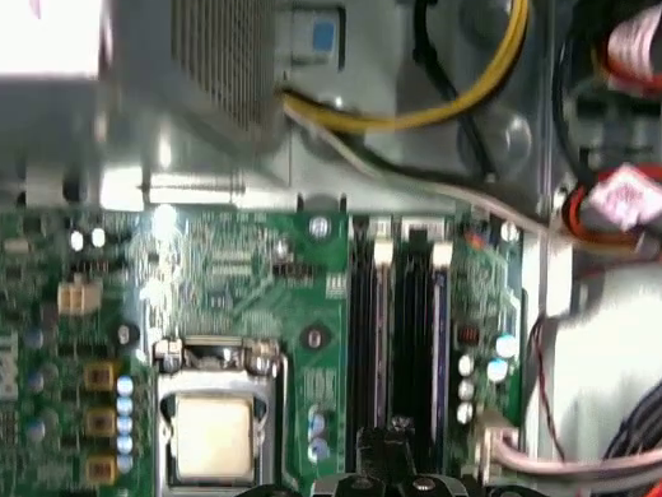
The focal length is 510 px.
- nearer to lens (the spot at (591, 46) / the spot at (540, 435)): The spot at (591, 46)
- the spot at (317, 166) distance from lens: 206 mm
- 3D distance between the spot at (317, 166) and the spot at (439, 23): 76 mm
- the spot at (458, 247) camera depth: 194 mm
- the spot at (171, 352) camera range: 197 mm
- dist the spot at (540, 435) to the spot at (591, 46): 149 mm
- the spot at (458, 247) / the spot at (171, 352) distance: 118 mm
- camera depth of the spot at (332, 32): 205 mm
